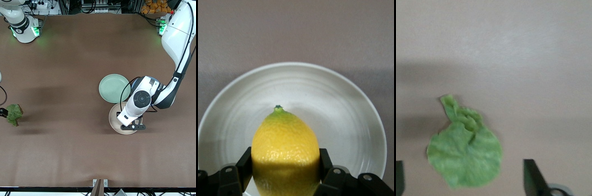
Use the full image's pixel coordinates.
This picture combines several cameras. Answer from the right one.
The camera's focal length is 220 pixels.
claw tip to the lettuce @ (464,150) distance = 15.8 cm
